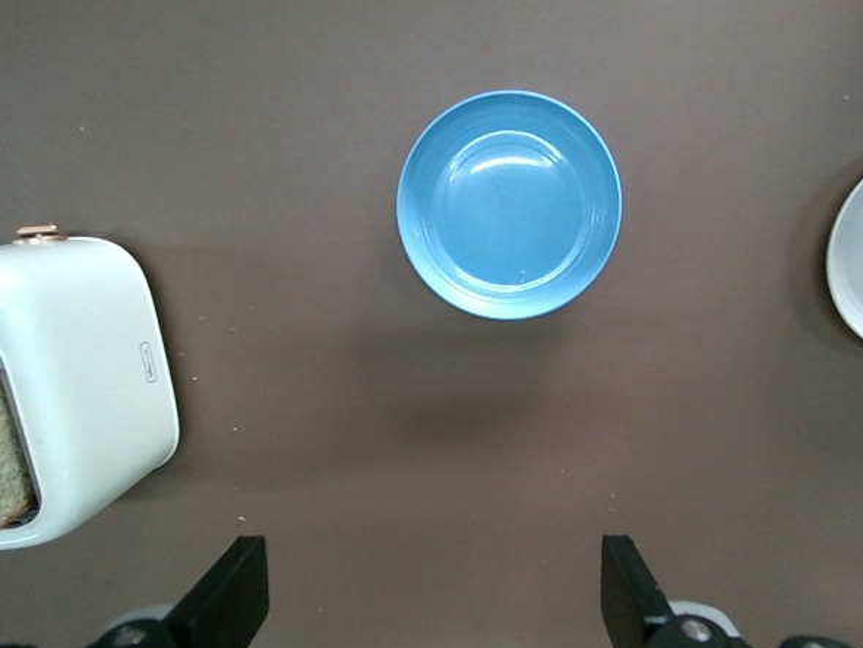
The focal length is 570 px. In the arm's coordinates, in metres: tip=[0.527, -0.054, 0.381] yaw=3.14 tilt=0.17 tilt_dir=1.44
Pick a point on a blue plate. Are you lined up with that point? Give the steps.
Blue plate: at (512, 201)
Going straight down, the gripper lands at: (469, 299)
Error right in the picture ≈ 0.041 m
Error up in the picture ≈ 0.087 m
Picture right, in the arm's axes = (cos(yaw), sin(yaw)) = (cos(3.14), sin(3.14)) = (-1.000, 0.002)
Picture up, in the arm's axes = (-sin(yaw), cos(yaw)) = (-0.002, -1.000)
Move = error right × picture right + error up × picture up = 0.041 × (-1.000, 0.002) + 0.087 × (-0.002, -1.000) = (-0.041, -0.087) m
Target = tip + move = (0.527, -0.054) + (-0.041, -0.087) = (0.486, -0.141) m
Distance to move = √((-0.041)² + (-0.087)²) = 0.096 m
Lined up (within 0.02 m)? 0.096 ≥ 0.02, so no
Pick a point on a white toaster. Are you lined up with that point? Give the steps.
White toaster: at (82, 354)
Going straight down, the gripper lands at: (469, 299)
Error right in the picture ≈ -0.297 m
Error up in the picture ≈ -0.017 m
Picture right, in the arm's axes = (cos(yaw), sin(yaw)) = (cos(3.14), sin(3.14)) = (-1.000, 0.002)
Picture up, in the arm's axes = (-sin(yaw), cos(yaw)) = (-0.002, -1.000)
Move = error right × picture right + error up × picture up = -0.297 × (-1.000, 0.002) + (-0.017) × (-0.002, -1.000) = (0.297, 0.016) m
Target = tip + move = (0.527, -0.054) + (0.297, 0.016) = (0.824, -0.038) m
Distance to move = √(0.297² + 0.016²) = 0.297 m
Lined up (within 0.02 m)? 0.297 ≥ 0.02, so no
